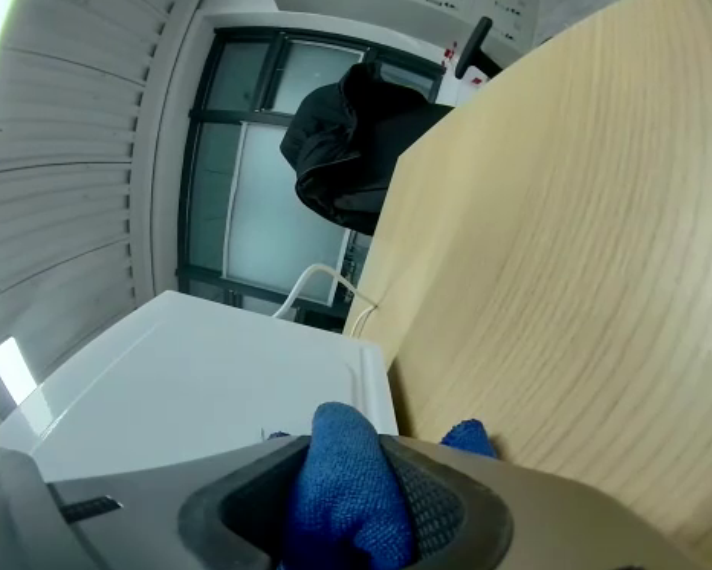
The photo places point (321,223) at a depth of 235 centimeters.
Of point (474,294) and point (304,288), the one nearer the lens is point (474,294).
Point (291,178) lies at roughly 218 centimeters from the camera.
